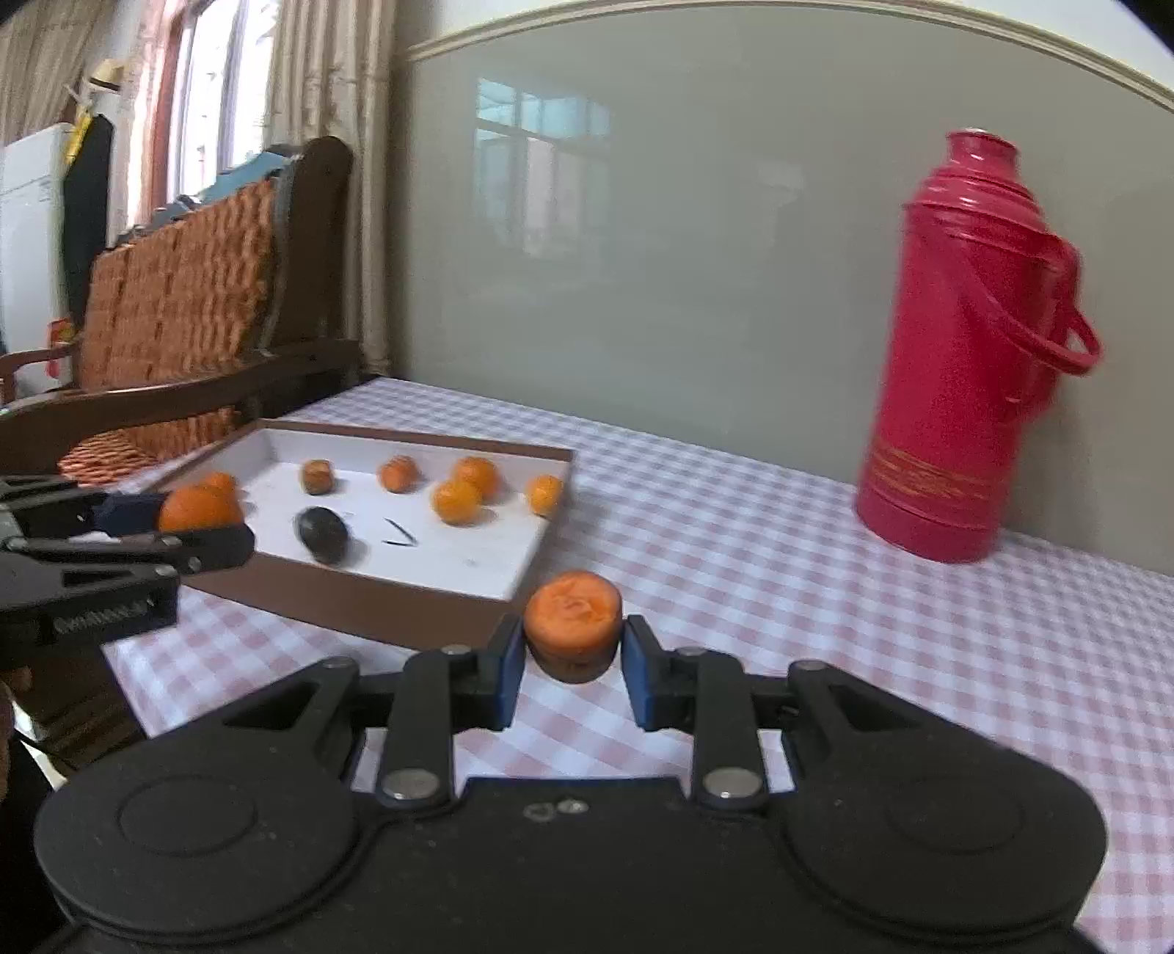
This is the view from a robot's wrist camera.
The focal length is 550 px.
[request] To narrow the gap between the orange at (189, 508) and the small fruit at (454, 498) by nudging only the small fruit at (454, 498), which side of the small fruit at (454, 498) do you touch, right or left, in the camera's view?
[reply] Right.
[request] If the small fruit at (454, 498) is dragged toward the orange at (189, 508), which side of the small fruit at (454, 498) trails, right or left?
[reply] Right.
[request] By the rule that equal-sized things look smaller with distance, which of two equal-sized objects at these positions would seem smallest, the small fruit at (454, 498) or the orange at (189, 508)?
[reply] The small fruit.
[request] If they were matching objects, which would take up more pixels in this wrist-camera shot, the orange at (189, 508) or the small fruit at (454, 498)?
[reply] The orange.
